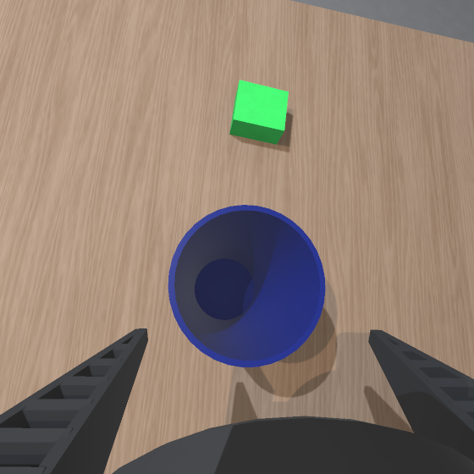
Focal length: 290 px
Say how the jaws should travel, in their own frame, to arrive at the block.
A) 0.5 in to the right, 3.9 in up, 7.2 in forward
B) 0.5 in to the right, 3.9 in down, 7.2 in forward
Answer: A
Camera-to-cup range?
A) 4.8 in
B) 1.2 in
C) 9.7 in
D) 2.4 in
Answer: C
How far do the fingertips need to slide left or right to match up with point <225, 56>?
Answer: 0.8 in to the left
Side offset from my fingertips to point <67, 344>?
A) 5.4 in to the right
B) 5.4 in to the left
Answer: B
